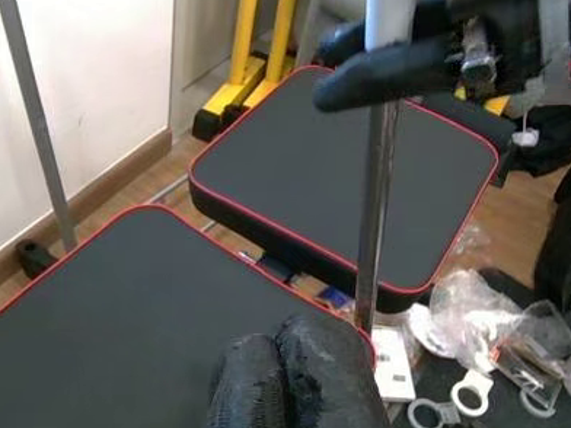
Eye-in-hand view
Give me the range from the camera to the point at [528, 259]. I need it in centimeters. Estimated at 128.6 cm.
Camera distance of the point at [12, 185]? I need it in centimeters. It's 93.4 cm away.
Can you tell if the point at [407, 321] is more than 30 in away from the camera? yes
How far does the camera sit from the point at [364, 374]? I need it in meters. That's 0.079 m.
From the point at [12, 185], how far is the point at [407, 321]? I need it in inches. Looks like 28.3 in.
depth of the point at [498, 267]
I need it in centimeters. 125.3 cm, roughly.
